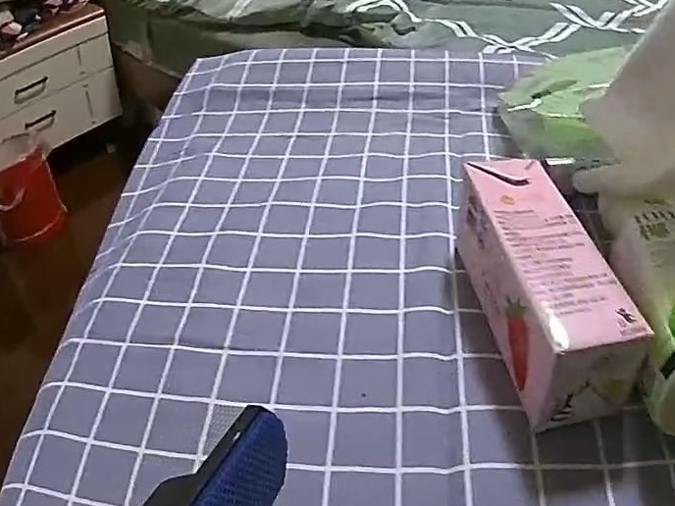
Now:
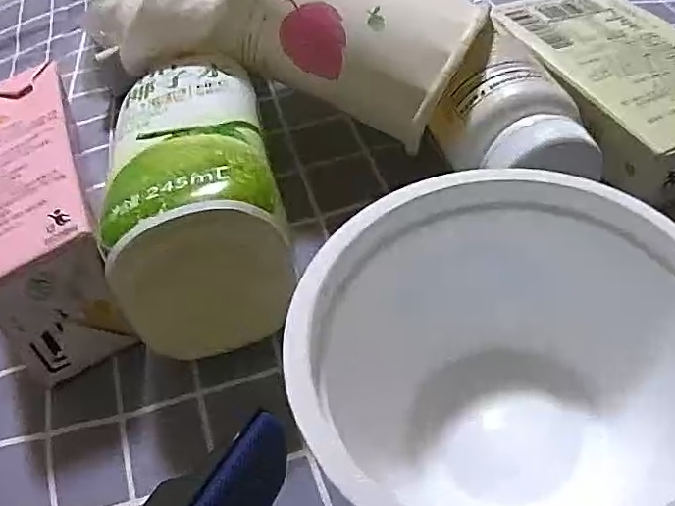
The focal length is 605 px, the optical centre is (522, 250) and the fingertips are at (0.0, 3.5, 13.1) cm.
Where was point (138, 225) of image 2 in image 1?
out of view
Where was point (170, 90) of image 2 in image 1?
out of view
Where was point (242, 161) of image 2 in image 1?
out of view
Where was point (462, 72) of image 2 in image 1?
out of view
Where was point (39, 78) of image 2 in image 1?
[531, 174]
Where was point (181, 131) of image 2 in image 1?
out of view
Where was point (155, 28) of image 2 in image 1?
[667, 184]
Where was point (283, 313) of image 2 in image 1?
out of view
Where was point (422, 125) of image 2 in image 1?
out of view
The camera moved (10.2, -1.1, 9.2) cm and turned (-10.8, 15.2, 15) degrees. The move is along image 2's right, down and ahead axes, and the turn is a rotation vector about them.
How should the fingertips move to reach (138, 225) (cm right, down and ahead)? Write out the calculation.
Same point in image 1: out of view, so can't triangulate
Estimated depth ≈ 12.0 cm
Right of the camera ≈ -8.9 cm
Down from the camera ≈ -0.6 cm
From the fingertips = (right, down, depth) - fingertips = (-8.9, -0.6, 12.0) - (0.0, 3.5, 13.1) = (-8.9, -4.1, -1.1) cm
Is that point where the fingertips would close? no
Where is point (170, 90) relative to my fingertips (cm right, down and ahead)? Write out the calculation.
Same point in image 1: out of view, so can't triangulate
Estimated depth ≈ 16.1 cm
Right of the camera ≈ -11.0 cm
Down from the camera ≈ -5.0 cm
From the fingertips = (right, down, depth) - fingertips = (-11.0, -5.0, 16.1) - (0.0, 3.5, 13.1) = (-11.0, -8.5, 3.0) cm
Is that point where the fingertips would close? no
